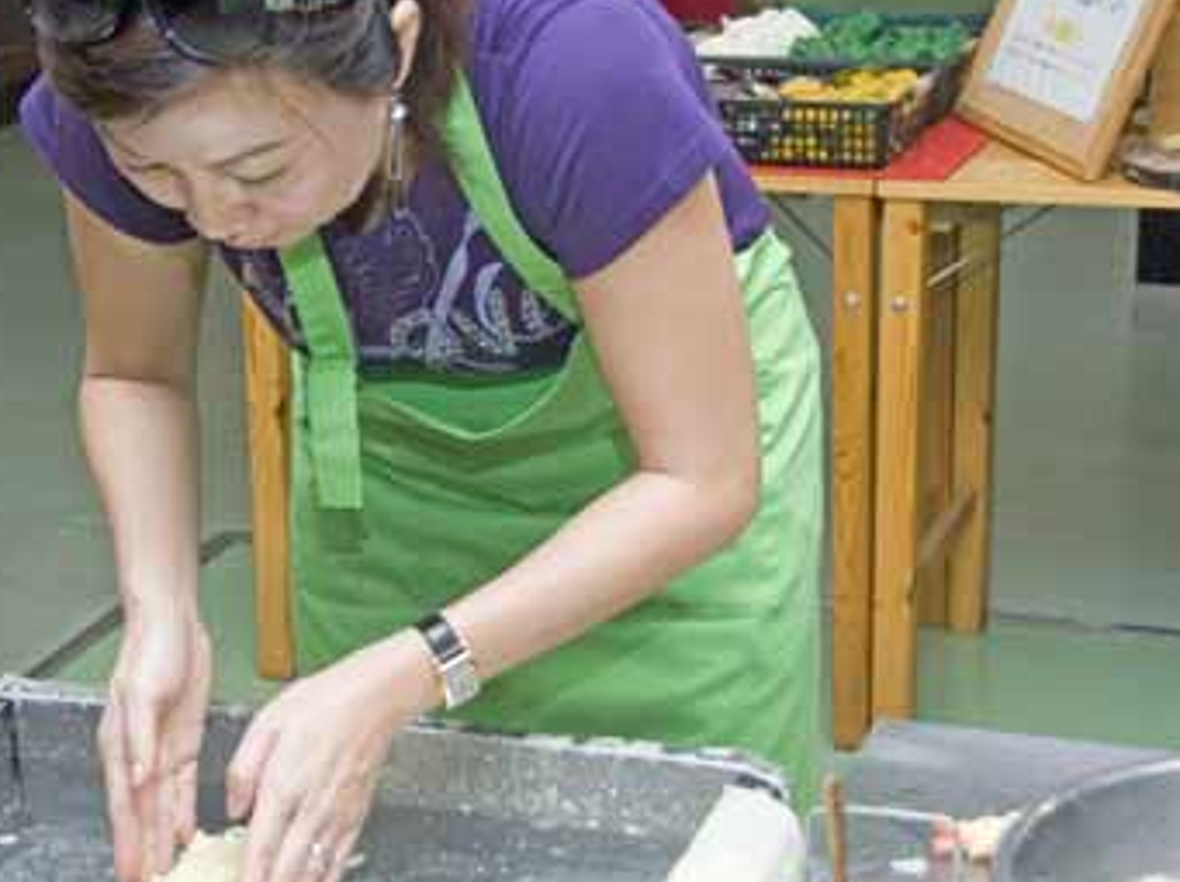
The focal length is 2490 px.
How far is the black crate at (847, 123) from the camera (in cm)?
310.0
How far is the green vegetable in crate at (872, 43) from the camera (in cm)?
352.0
